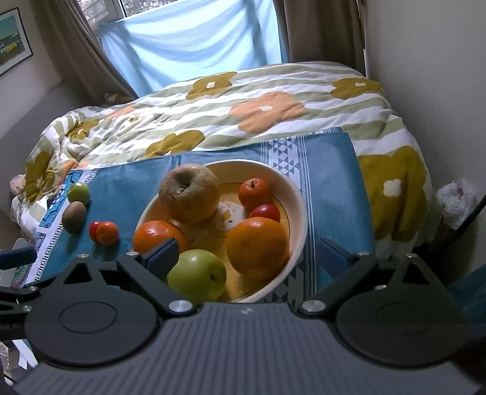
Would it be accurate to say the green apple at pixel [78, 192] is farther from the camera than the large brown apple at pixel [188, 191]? yes
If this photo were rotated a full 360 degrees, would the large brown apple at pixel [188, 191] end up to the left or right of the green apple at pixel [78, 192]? right
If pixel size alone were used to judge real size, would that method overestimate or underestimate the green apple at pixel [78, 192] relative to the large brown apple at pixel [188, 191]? underestimate
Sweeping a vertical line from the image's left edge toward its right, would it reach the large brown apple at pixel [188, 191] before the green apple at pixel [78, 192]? no
